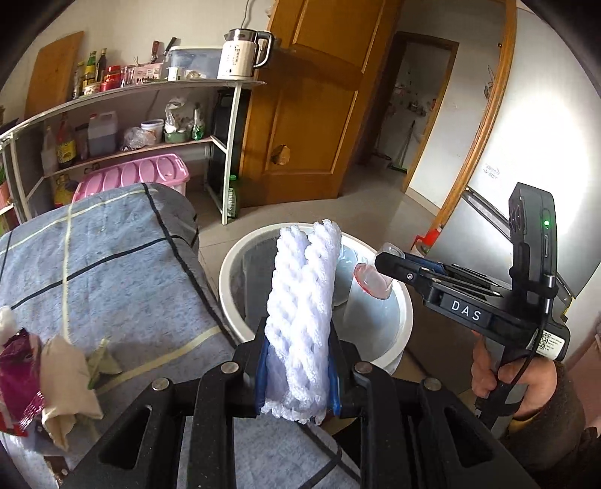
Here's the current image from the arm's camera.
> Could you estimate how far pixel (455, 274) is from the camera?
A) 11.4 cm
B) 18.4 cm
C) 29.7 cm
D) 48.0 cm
B) 18.4 cm
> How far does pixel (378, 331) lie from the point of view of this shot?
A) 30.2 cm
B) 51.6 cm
A) 30.2 cm
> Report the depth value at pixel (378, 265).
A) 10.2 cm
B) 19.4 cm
B) 19.4 cm
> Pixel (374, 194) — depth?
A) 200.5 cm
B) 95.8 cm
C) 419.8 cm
A) 200.5 cm
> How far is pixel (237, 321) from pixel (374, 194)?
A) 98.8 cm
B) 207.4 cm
B) 207.4 cm
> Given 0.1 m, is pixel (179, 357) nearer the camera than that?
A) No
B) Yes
A) No
